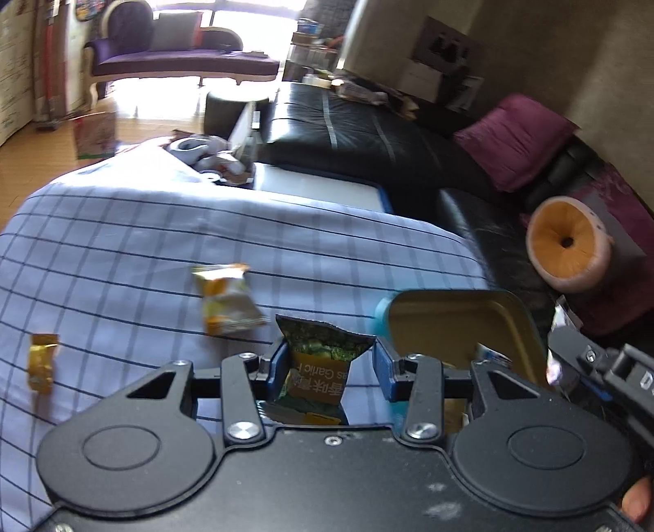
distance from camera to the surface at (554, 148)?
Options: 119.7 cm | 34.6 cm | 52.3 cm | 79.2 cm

119.7 cm

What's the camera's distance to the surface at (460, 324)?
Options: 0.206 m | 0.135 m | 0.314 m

0.314 m

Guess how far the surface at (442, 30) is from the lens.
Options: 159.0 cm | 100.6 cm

159.0 cm

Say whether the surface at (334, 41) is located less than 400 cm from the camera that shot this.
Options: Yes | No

Yes

